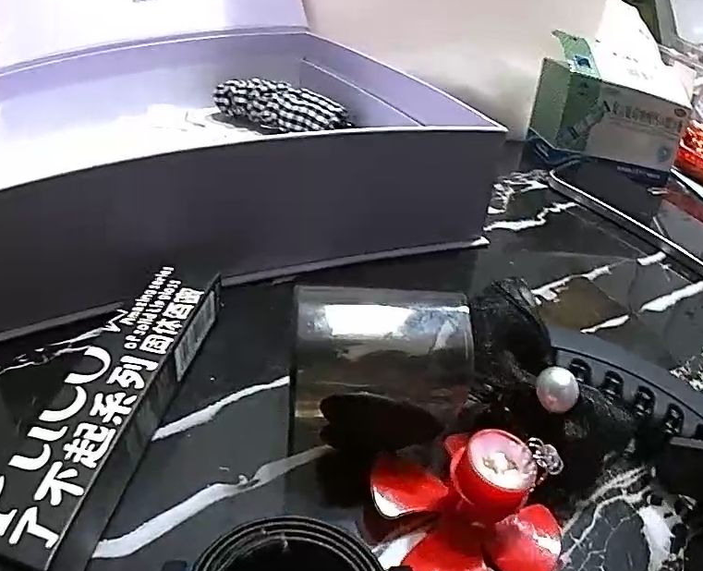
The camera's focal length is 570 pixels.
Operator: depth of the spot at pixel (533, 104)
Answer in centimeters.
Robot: 39.3 cm
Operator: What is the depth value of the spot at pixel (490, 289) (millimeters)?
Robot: 148 mm
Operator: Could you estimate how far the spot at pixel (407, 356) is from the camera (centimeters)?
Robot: 13.1 cm
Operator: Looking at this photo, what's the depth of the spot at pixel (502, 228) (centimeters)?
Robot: 28.3 cm
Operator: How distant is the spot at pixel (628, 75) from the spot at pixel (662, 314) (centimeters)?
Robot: 20.5 cm
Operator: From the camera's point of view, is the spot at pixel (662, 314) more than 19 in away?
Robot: nope
